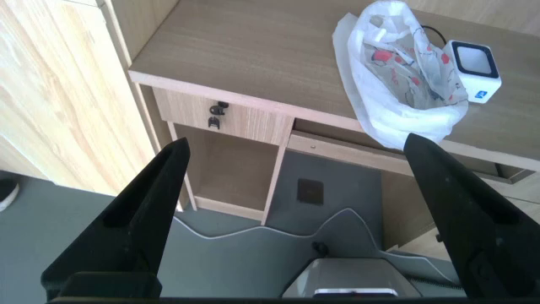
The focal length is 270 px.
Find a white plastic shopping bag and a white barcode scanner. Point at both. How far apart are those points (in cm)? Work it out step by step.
White plastic shopping bag: at (396, 76), depth ≈ 58.5 cm
White barcode scanner: at (474, 69), depth ≈ 54.2 cm
Gap in the image plane ≈ 13.8 cm
Depth gap = 58.5 − 54.2 = 4.3 cm
Straight-line distance = √(gap in the image plane² + depth gap²) = √(13.8² + 4.3²) = 14.5 cm
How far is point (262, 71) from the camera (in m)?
0.536
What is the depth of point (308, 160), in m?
1.307
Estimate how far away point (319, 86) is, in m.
0.534
